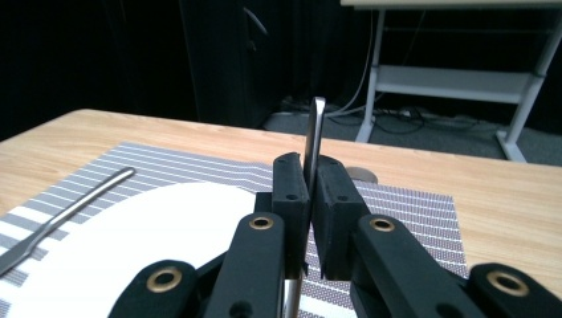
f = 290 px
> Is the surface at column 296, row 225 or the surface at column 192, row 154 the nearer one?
The surface at column 296, row 225
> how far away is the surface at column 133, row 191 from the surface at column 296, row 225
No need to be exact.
Roughly 31 cm
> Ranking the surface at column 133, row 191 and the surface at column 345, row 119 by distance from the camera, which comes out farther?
The surface at column 345, row 119
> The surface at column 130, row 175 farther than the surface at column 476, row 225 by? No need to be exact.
Roughly 10 cm
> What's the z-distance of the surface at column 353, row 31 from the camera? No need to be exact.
Roughly 172 cm
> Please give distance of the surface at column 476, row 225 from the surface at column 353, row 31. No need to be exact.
Roughly 170 cm
